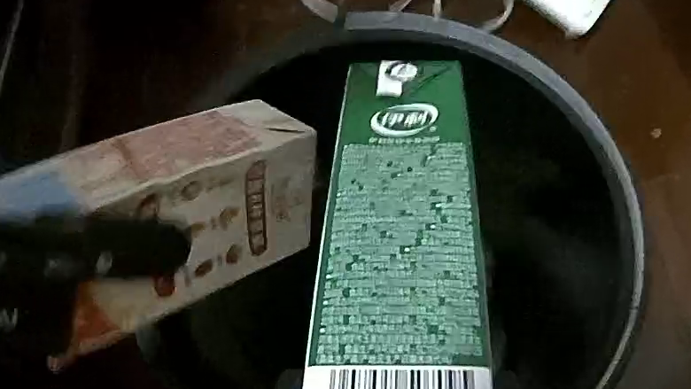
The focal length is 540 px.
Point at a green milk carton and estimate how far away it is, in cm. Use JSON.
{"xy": [397, 388], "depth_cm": 10.4}
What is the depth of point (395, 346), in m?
0.11
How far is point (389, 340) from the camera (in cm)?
11.0
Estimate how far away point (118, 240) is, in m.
0.12
